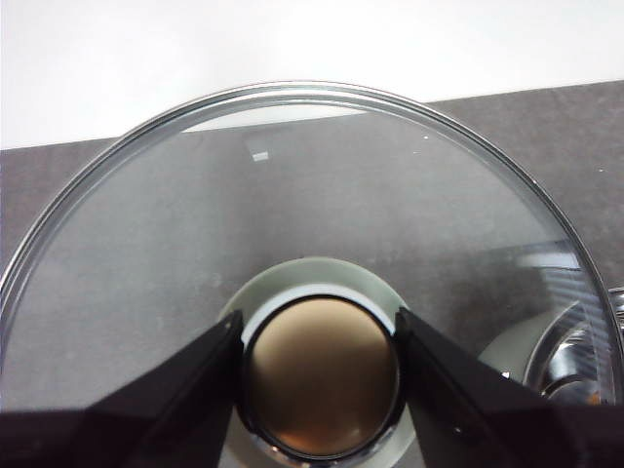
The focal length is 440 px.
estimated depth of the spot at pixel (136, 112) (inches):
21.3
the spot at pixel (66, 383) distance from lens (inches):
16.8
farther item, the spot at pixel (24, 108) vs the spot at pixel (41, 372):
spot at pixel (24, 108)
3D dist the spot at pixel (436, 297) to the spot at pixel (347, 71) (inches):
12.2
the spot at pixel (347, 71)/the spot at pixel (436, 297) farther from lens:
spot at pixel (347, 71)
